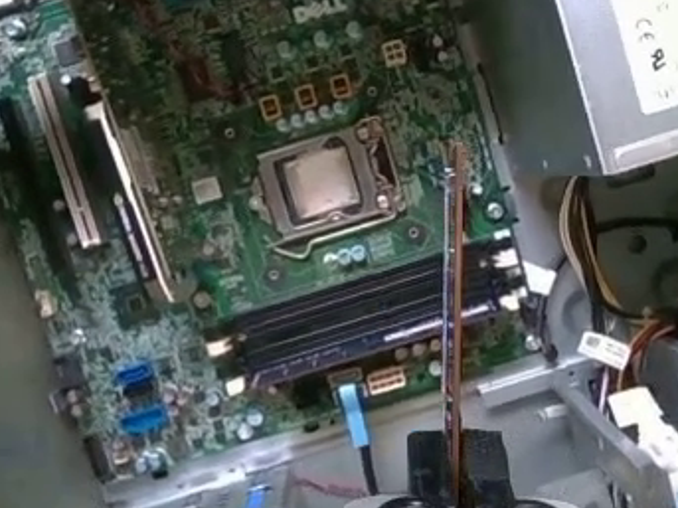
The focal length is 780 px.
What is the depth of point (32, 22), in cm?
38.5
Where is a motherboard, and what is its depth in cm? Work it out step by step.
Location: (218, 165)
Opposite edges: (17, 237), (479, 100)
Size in pixels = √((479 − 17)² + (237 − 100)²) = 482 px
Real size ≈ 24.4 cm
Distance from the camera = focal length × real size ÷ size in pixels = 780 × 24.4 ÷ 482 = 39.5 cm
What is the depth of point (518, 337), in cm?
41.2
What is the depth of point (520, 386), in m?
0.419
